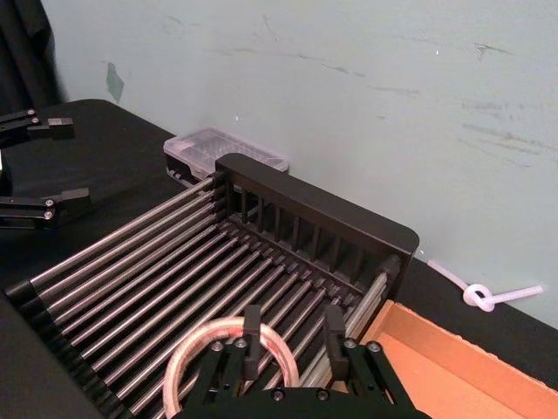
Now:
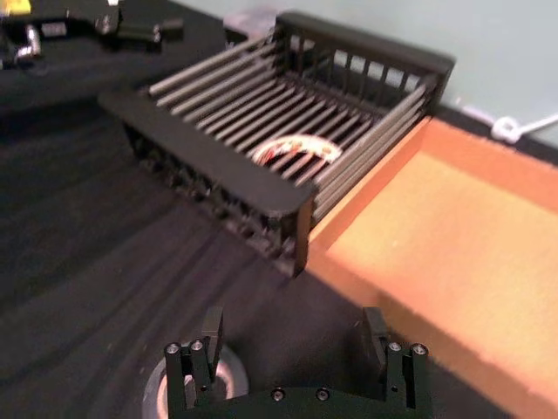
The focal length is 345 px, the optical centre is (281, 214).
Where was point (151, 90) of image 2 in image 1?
[34, 280]
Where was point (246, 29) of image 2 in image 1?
[188, 158]
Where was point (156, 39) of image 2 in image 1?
[48, 217]
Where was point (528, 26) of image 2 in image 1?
[492, 197]
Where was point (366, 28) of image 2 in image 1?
[319, 167]
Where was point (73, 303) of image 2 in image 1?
out of view
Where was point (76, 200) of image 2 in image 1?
out of view
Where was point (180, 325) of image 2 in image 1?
out of view
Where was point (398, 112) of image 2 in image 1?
[357, 324]
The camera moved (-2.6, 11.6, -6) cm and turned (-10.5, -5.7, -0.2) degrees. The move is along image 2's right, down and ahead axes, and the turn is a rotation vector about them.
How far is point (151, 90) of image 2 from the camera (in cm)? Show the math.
In image 1: (34, 280)
Lens distortion: small
Without the rotation = (34, 280) rotated by (10.5, 5.7, 0.2) degrees = (86, 213)
Shift in y = 213 − 90 = 123 px
Pixels from centre = 213 − 214 = -1 px
Depth = (focal length × move down − pixels from centre × move ahead) ÷ shift = (345 × 11.6 − (-1) × (-6)) ÷ 123 = (4002 − 6) ÷ 123 = 3996 ÷ 123 = 32.5 cm
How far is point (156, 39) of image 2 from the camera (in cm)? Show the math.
In image 1: (48, 217)
Lens distortion: small
Without the rotation = (48, 217) rotated by (10.5, 5.7, 0.2) degrees = (92, 154)
Shift in y = 154 − 39 = 115 px
Pixels from centre = 154 − 214 = -60 px
Depth = (focal length × move down − pixels from centre × move ahead) ÷ shift = (345 × 11.6 − (-60) × (-6)) ÷ 115 = (4002 − 360) ÷ 115 = 3642 ÷ 115 = 31.7 cm
